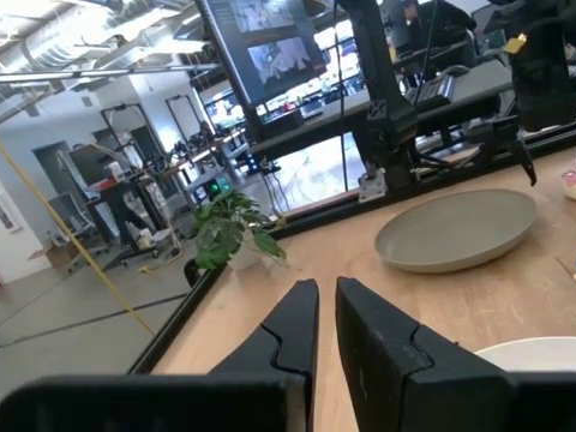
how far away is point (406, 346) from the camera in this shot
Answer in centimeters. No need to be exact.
The camera is 7 cm from point (406, 346).
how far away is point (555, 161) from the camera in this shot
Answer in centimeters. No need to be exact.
The camera is 58 cm from point (555, 161).
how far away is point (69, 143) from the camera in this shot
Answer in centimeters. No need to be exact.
The camera is 451 cm from point (69, 143).
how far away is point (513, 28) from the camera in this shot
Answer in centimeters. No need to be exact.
The camera is 44 cm from point (513, 28).
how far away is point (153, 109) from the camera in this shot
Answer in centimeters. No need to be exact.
The camera is 459 cm from point (153, 109).
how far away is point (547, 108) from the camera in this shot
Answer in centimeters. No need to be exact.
The camera is 42 cm from point (547, 108).
